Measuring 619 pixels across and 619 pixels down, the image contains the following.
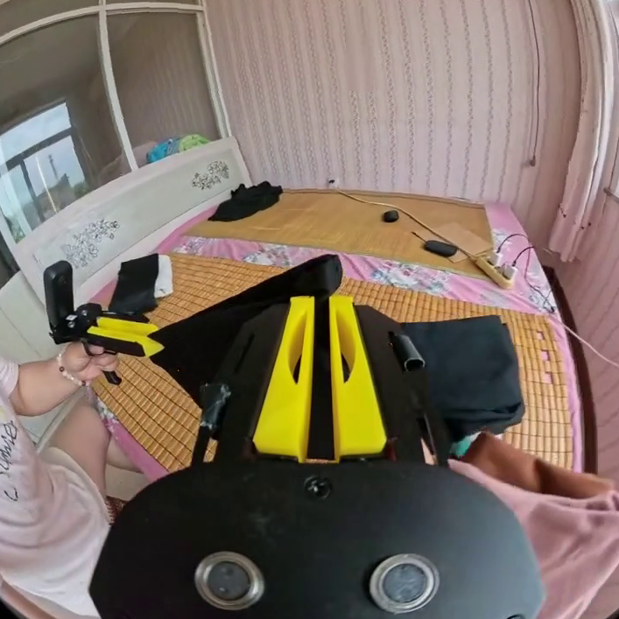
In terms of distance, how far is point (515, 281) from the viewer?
2.149ft

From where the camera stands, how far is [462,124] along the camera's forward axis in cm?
89.5

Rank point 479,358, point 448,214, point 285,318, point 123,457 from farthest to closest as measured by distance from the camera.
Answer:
point 448,214, point 123,457, point 479,358, point 285,318

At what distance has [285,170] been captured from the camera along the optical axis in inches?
59.83

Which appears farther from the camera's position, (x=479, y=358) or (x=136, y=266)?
(x=136, y=266)

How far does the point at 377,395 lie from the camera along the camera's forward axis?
0.071m

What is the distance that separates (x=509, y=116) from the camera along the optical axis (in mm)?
732

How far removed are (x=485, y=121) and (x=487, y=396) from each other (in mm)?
1349

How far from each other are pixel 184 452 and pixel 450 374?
1.777 feet

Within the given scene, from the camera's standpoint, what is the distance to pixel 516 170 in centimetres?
90.4

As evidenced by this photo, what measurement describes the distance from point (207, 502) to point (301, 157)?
1721 millimetres

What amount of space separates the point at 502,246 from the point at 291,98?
1.417m

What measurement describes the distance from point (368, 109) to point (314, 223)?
753mm

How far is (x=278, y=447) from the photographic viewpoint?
59mm

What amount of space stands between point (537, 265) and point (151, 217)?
1865mm

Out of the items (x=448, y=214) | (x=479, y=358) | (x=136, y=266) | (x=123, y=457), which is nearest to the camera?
(x=479, y=358)

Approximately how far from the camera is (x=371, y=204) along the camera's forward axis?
121.9 centimetres

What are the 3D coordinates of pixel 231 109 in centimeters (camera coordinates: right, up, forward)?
(-55.9, 136.8, 131.3)

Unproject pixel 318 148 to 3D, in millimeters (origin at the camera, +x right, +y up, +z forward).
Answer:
(47, 1004, 1337)

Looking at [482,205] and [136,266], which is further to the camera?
[482,205]

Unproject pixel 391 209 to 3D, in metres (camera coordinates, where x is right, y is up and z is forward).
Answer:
(0.416, 0.504, 1.139)

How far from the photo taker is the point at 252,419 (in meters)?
0.065

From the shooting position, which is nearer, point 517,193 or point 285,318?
point 285,318
